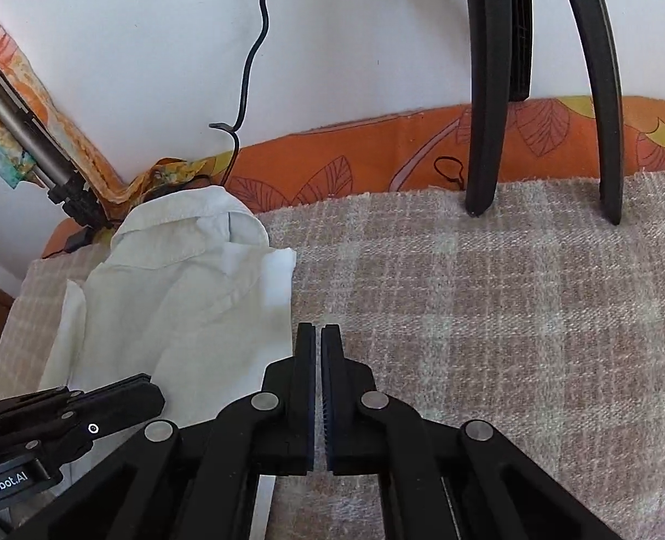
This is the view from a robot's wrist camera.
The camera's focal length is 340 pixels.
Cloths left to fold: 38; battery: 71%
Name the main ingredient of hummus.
Chickpeas
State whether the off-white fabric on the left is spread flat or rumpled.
It is rumpled, with raised folds at its top.
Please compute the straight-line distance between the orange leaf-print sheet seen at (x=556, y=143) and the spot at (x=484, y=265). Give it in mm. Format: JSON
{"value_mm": 95}
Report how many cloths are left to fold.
There are 38 cloths left to fold.
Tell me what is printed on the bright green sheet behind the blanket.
The sheet behind the blanket is orange, not green, and it has a leaf print.
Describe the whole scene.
A black gripper reaches over a checked, brownish blanket, with a rumpled off-white cloth lying on the left. Behind the blanket are an orange patterned fabric and a pale wall, with a black cable hanging down. Other black equipment shows at the left edge and the top right.
